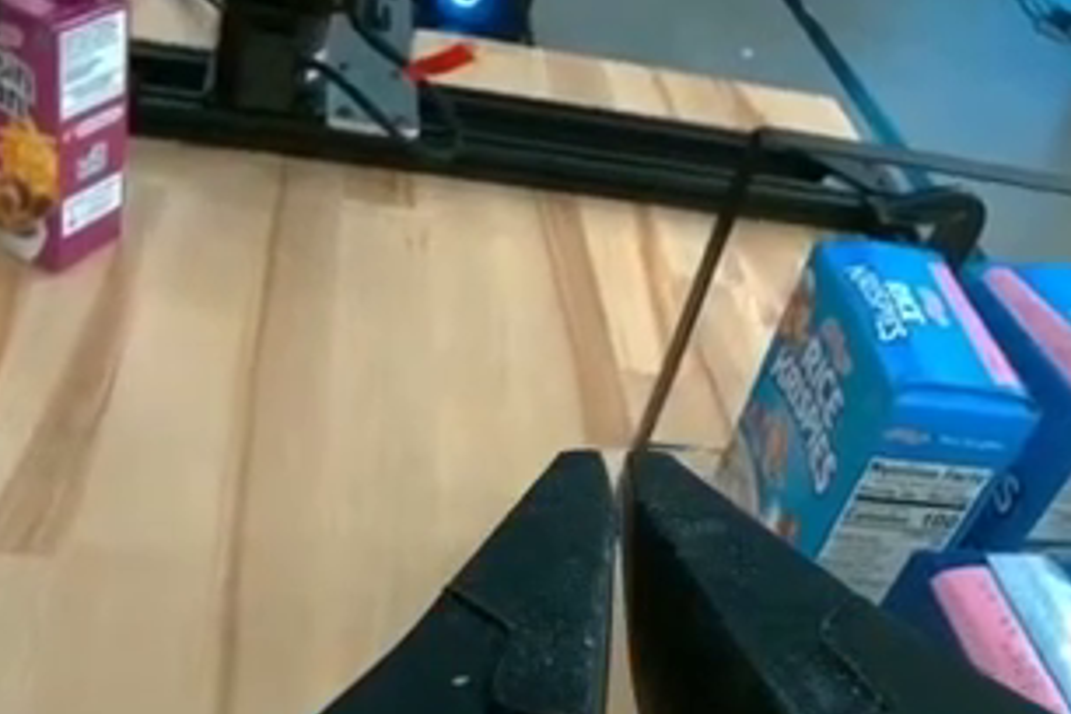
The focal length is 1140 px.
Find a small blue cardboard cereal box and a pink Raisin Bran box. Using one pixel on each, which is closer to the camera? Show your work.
Small blue cardboard cereal box: pixel (890, 411), depth ≈ 28.6 cm
Pink Raisin Bran box: pixel (26, 82), depth ≈ 44.7 cm
Comparison: 28.6 < 44.7
Answer: small blue cardboard cereal box
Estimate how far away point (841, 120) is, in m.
0.818
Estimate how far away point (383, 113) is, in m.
0.619
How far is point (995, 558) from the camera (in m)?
0.237
